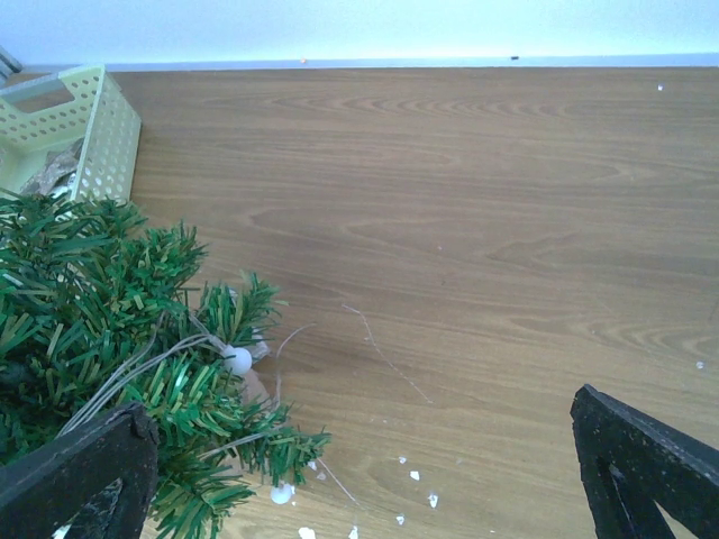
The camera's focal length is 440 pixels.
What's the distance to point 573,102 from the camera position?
around 0.447 meters
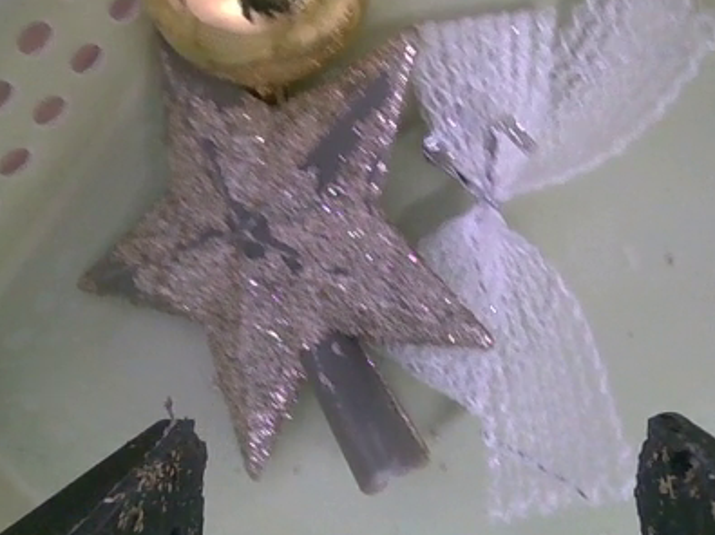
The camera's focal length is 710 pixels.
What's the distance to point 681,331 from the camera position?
around 0.152 meters
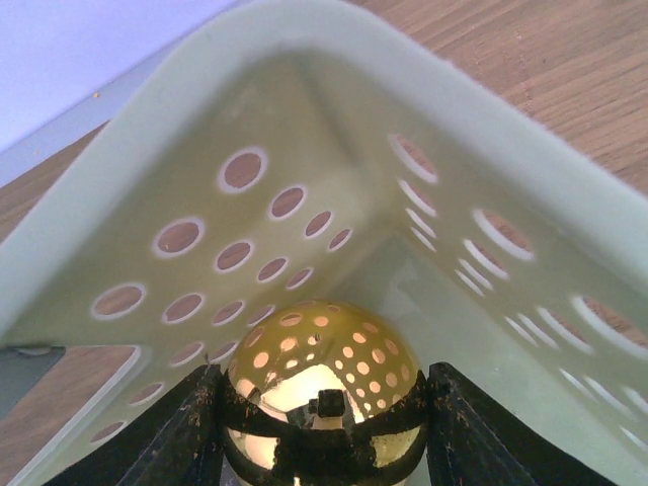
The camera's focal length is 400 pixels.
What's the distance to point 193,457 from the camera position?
around 0.056 meters
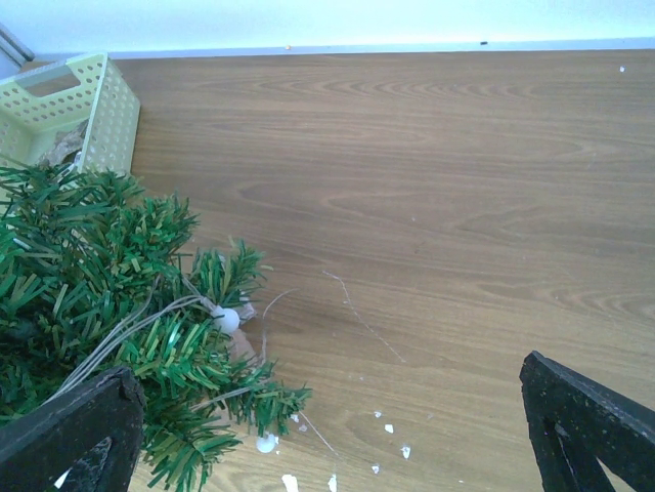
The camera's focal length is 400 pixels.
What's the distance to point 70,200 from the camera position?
around 0.198 meters
